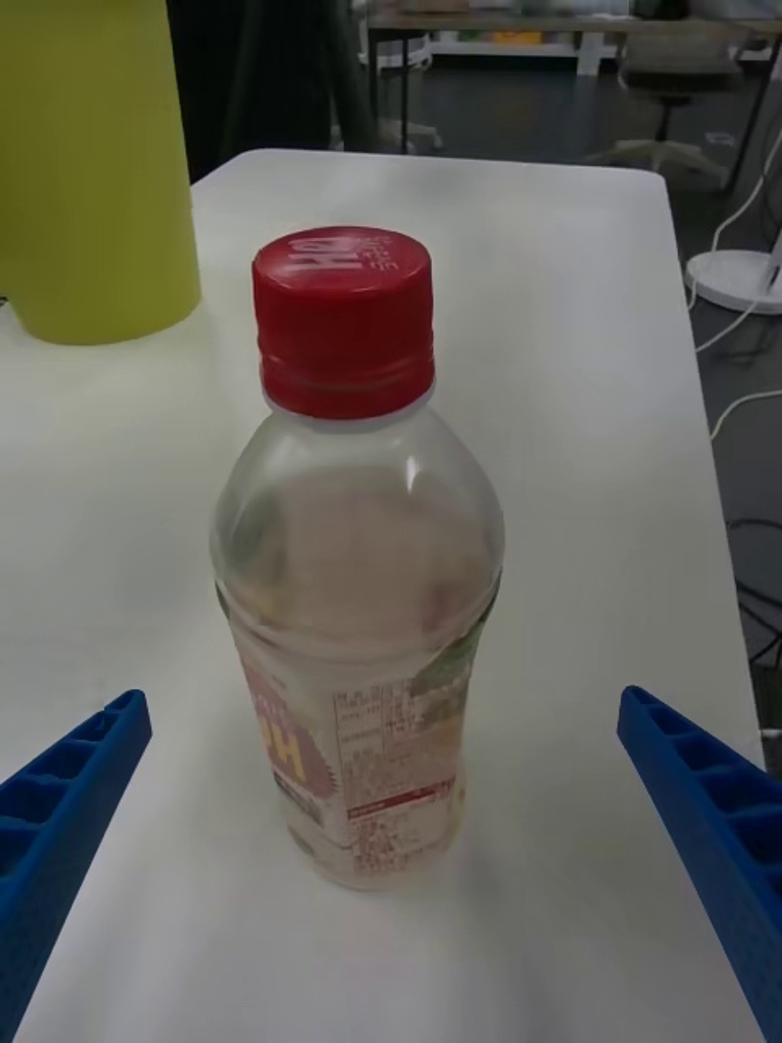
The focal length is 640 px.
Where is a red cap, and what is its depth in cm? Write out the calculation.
Position in the image: (329, 323)
Opposite edges: (258, 325), (430, 320)
Size in the image = √((430 - 258)² + (325 - 320)²) = 172 px
True size ≈ 2.8 cm
Depth = focal length × true size / size in the image = 640 × 2.8 / 172 = 10.4 cm
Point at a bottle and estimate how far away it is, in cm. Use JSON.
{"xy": [357, 571], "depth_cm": 12.0}
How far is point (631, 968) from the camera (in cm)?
20.9
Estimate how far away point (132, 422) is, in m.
0.443
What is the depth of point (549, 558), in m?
0.346
